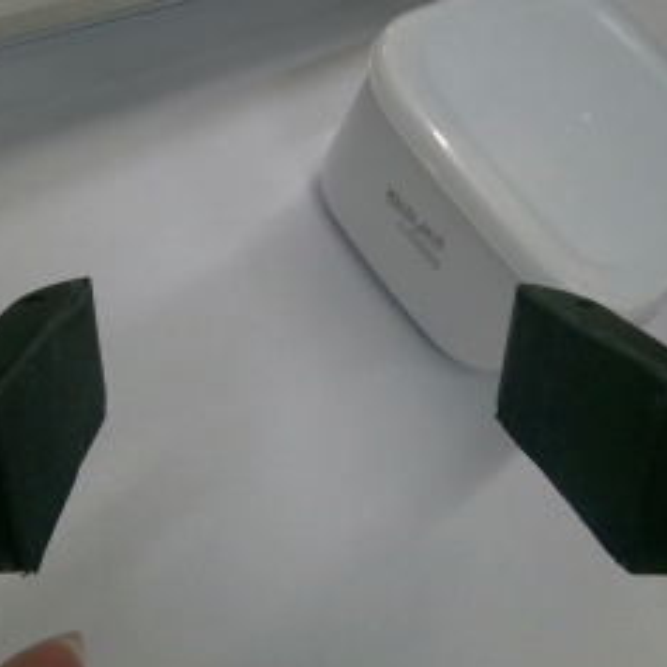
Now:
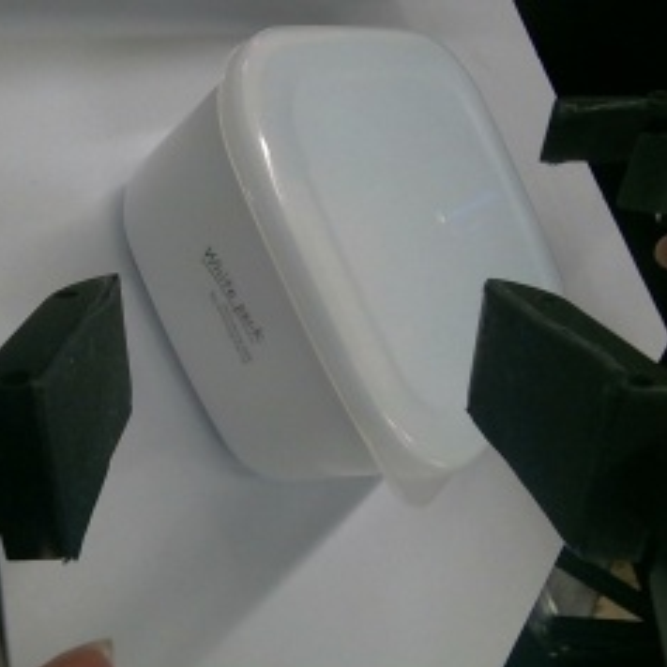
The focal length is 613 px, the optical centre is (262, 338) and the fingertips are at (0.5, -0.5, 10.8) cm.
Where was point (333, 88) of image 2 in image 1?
[461, 43]
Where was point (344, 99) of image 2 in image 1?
[474, 48]
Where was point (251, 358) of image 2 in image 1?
[440, 264]
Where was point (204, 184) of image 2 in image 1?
[375, 142]
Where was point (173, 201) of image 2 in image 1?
[355, 163]
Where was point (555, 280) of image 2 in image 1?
out of view
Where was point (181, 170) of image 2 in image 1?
[356, 138]
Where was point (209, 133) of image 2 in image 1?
[371, 108]
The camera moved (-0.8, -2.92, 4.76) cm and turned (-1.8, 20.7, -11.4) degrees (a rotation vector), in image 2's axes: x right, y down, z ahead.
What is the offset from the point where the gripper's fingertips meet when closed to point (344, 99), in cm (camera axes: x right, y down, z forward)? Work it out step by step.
Match in image 1: (474, 48)
Lens distortion: small
Without the rotation = (474, 48) rotated by (1.8, -20.7, 11.4) degrees = (298, 69)
Shift in x = 298 - 344 = -46 px
Pixels from centre = 298 - 262 = 36 px
Depth = (focal length · move right - pixels from centre · move ahead) / shift = (613 · (-0.8) - 36 · 4.76) / (-46) = (-490.4 - 171.36) / (-46) = -661.76 / (-46) = 14.4 cm
Right of the camera = (x - centre x) · depth / focal length = (344 - 262) · 14.4 / 613 = 1.9 cm
Down from the camera = (y - centre y) · depth / focal length = (99 - 338) · 14.4 / 613 = -5.6 cm
From the fingertips = (right, down, depth) - fingertips = (1.9, -5.6, 14.4) - (0.5, -0.5, 10.8) = (1.4, -5.1, 3.6) cm
Would closing now pinch that exact spot? no
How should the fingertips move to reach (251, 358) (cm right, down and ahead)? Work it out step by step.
Match in image 1: (440, 264)
Lens distortion: small
Without the rotation = (440, 264) rotated by (1.8, -20.7, 11.4) degrees = (228, 261)
Shift in y = 261 - 358 = -97 px
Pixels from centre = 261 - 338 = -77 px
Depth = (focal length · move down - pixels from centre · move ahead) / shift = (613 · (-2.92) - (-77) · 4.76) / (-97) = (-1789.96 - (-366.52)) / (-97) = -1423.44 / (-97) = 14.7 cm
Right of the camera = (x - centre x) · depth / focal length = (251 - 262) · 14.7 / 613 = -0.3 cm
Down from the camera = (y - centre y) · depth / focal length = (358 - 338) · 14.7 / 613 = 0.5 cm
From the fingertips = (right, down, depth) - fingertips = (-0.3, 0.5, 14.7) - (0.5, -0.5, 10.8) = (-0.8, 1.0, 3.9) cm
Would closing now pinch that exact spot? no
